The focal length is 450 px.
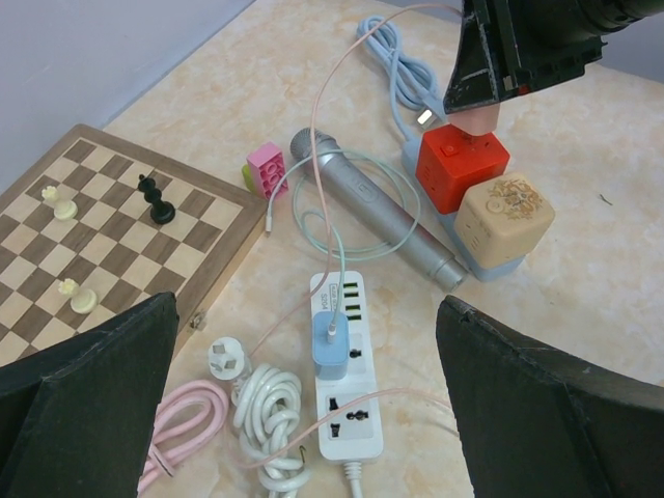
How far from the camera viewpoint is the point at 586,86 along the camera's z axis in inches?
22.63

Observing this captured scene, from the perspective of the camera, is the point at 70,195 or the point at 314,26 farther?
the point at 314,26

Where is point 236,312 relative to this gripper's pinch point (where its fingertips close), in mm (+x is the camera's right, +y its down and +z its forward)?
(-83, 42, 280)

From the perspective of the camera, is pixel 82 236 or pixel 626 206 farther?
pixel 626 206

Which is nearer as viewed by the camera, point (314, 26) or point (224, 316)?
point (224, 316)

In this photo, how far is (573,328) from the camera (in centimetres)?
41.4

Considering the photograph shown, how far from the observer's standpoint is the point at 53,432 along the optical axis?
0.247 feet

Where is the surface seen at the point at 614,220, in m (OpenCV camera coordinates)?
(0.285, -0.029, 0.471)

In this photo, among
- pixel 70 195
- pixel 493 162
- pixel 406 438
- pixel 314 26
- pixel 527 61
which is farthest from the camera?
pixel 314 26

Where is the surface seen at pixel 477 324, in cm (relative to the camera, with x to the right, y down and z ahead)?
(3.7, 1.9, 11.7)

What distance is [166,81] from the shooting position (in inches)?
24.16

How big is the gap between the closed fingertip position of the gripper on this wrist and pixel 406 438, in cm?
26.8

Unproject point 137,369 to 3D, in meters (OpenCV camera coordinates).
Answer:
(-0.051, 0.031, 0.113)

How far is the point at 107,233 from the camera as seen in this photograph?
450mm

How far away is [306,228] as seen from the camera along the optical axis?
0.48 metres

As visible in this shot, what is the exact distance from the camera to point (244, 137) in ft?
1.81

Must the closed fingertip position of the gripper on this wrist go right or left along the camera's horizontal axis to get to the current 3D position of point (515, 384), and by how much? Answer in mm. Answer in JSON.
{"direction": "right", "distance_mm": 48}

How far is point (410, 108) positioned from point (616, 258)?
28.1cm

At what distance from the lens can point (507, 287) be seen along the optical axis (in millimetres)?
435

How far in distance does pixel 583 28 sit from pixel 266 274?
1.049 feet

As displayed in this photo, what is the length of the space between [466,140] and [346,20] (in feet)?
1.18

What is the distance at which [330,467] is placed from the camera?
357 millimetres

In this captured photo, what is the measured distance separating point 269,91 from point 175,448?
44.6cm

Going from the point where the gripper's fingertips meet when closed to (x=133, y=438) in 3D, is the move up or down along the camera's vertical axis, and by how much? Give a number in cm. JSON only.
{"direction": "down", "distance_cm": 2.9}

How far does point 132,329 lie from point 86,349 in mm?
18

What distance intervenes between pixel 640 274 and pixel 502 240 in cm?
16.9

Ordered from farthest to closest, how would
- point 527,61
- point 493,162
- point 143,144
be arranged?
point 143,144
point 493,162
point 527,61
